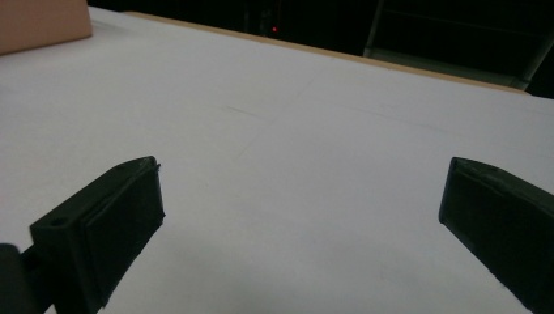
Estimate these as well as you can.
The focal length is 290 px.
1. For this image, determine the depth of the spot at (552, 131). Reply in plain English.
Somewhere near 28.0 cm.
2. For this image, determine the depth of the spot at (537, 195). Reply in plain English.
Somewhere near 6.6 cm.
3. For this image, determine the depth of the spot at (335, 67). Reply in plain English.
Somewhere near 37.7 cm.
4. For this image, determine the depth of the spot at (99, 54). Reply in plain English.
Somewhere near 35.6 cm.
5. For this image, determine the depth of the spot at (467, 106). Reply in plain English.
Somewhere near 30.9 cm.
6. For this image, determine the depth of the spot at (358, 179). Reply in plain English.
Somewhere near 19.7 cm.
